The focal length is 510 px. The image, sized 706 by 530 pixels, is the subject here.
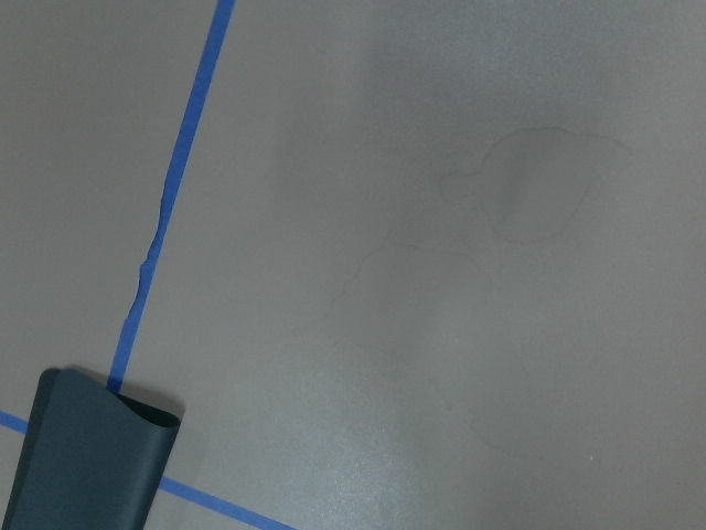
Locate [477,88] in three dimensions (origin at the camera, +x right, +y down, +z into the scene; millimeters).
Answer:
(71, -100, 291)

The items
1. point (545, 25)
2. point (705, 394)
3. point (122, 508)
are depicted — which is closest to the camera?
point (545, 25)

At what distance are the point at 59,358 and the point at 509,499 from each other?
0.313 meters

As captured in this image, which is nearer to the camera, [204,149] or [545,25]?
[545,25]

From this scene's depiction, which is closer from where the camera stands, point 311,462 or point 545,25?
point 545,25

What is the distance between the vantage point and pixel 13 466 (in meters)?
0.362

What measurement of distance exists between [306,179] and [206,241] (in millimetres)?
75

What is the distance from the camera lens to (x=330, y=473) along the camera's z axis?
33.7 cm

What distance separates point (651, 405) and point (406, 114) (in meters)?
0.230

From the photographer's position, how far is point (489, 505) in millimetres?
329

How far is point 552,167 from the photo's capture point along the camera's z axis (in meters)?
0.293

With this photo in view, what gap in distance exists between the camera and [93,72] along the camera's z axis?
0.313 meters

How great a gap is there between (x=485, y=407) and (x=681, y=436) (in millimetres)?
118

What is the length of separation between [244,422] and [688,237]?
0.967 feet

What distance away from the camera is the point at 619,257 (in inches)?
11.69

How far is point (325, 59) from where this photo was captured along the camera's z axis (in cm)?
29.7

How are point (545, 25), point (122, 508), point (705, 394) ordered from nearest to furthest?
1. point (545, 25)
2. point (705, 394)
3. point (122, 508)

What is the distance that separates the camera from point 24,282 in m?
0.339

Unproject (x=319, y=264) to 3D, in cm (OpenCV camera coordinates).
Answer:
(-2.1, 0.1, 31.6)

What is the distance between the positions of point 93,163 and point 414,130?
0.202 metres

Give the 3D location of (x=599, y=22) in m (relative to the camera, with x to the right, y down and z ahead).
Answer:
(0.135, -0.132, 0.279)

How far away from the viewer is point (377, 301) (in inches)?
12.45

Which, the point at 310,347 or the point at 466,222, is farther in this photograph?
the point at 310,347
